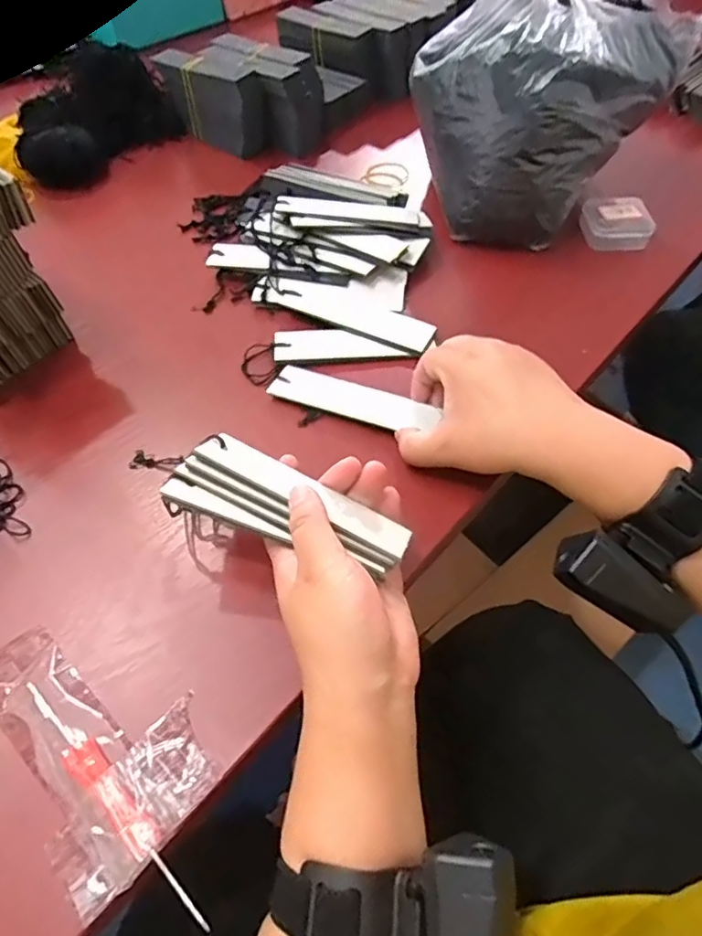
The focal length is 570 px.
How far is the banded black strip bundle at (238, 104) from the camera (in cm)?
65.3
